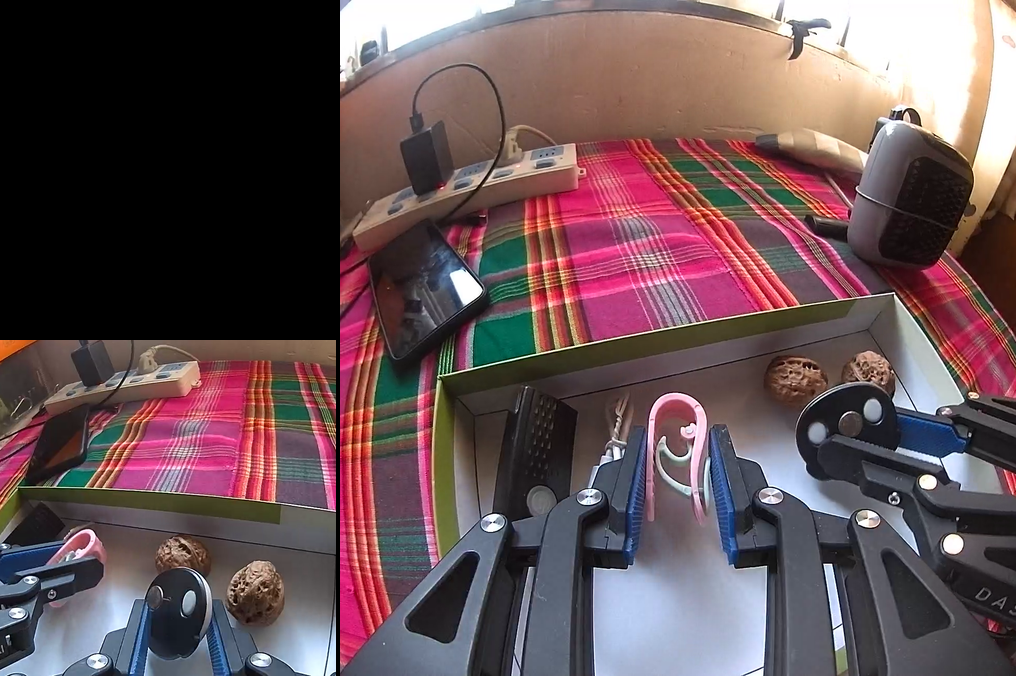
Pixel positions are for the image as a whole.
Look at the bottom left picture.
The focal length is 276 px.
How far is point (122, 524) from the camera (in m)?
0.19
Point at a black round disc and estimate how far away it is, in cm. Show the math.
Pixel: (177, 619)
Opposite edges: (177, 568), (181, 657)
Span in the image = sqrt((181 - 177)**2 + (657 - 568)**2) = 89 px
Real span ~ 3.8 cm
Depth = focal length * real span / span in the image = 276 * 3.8 / 89 = 11.8 cm
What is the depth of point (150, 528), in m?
0.18
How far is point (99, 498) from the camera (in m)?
0.17
